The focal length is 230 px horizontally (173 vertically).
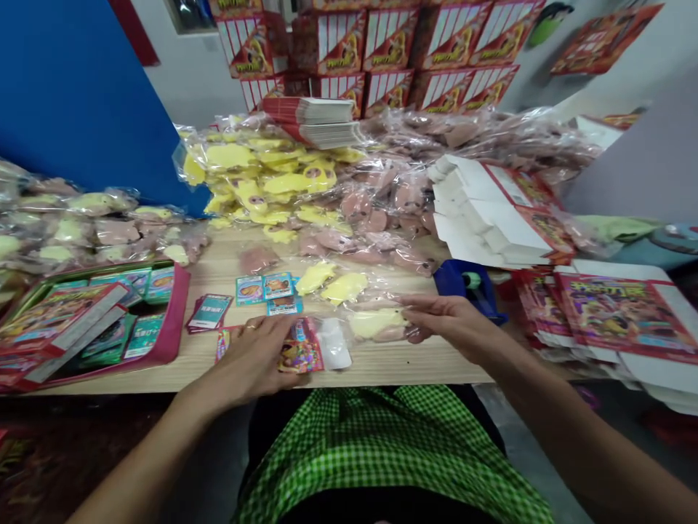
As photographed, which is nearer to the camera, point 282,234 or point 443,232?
point 443,232

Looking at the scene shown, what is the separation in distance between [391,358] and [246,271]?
34.9 cm

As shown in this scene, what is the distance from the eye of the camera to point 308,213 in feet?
1.958

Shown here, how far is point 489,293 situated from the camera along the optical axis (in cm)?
41.2

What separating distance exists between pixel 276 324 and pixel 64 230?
0.592 m

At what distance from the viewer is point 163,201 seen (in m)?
0.515

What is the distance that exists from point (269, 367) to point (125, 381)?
253 mm

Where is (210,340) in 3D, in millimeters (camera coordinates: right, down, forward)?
(-237, 177, 356)

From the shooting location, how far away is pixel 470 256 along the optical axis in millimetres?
438

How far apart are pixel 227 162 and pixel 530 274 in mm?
653

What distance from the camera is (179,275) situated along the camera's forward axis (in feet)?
1.274

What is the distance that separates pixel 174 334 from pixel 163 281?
0.146 meters

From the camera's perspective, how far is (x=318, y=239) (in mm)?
528

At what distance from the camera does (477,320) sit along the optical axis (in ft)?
0.896

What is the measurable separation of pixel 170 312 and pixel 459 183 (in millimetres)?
632

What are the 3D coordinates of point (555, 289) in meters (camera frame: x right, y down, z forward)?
(0.328, 0.060, 0.431)

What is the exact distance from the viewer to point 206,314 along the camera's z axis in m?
0.382

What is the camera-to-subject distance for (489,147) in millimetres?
605

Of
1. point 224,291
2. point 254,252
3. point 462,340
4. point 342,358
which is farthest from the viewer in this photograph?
point 254,252

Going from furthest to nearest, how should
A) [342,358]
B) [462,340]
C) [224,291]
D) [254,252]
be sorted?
[254,252] > [224,291] > [342,358] > [462,340]

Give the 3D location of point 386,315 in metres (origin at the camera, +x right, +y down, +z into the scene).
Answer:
(0.048, 0.097, 0.325)

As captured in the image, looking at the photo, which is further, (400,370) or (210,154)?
(210,154)
